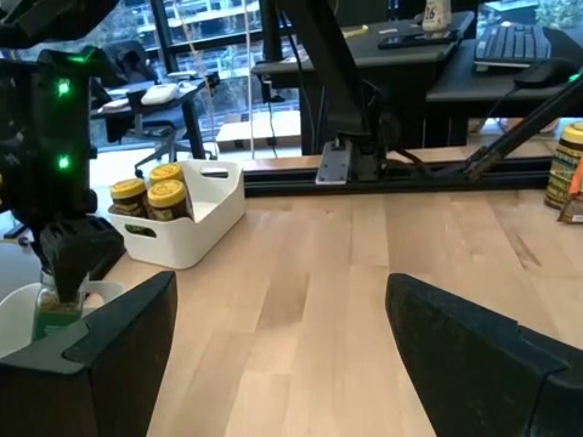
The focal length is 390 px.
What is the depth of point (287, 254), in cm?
53.0
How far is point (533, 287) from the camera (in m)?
0.404
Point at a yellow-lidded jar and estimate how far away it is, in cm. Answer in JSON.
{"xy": [168, 200], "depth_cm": 49.9}
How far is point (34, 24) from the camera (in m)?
0.268
